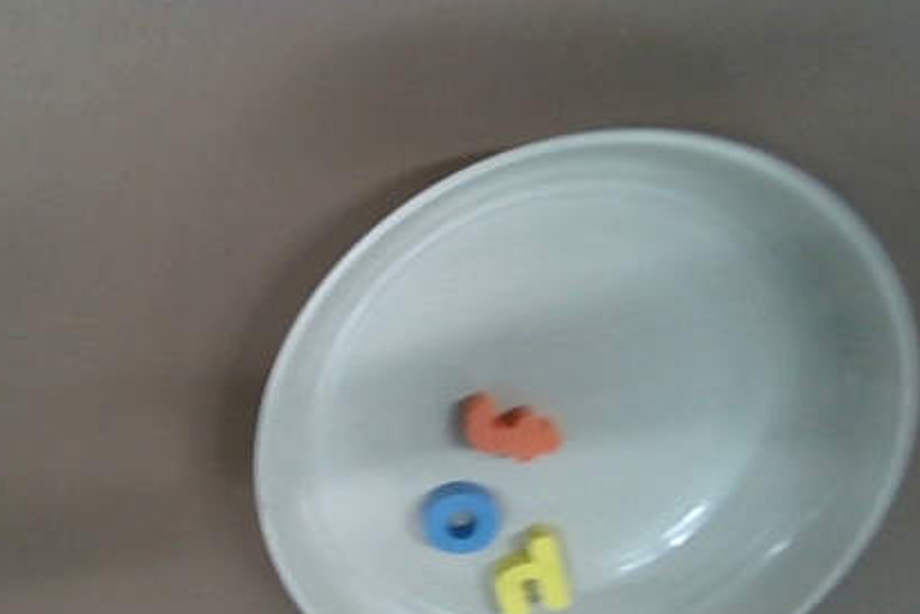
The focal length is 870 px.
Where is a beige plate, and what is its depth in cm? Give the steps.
Pixel: (738, 277)
Endpoints: (280, 577), (893, 270)
Apparent size = sqrt((893 - 280)**2 + (577 - 270)**2) = 686 px
Actual size ~ 19.6 cm
Depth = focal length * actual size / apparent size = 870 * 19.6 / 686 = 24.9 cm
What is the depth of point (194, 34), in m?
0.231
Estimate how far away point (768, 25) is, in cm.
23.5
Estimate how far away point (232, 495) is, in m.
0.291
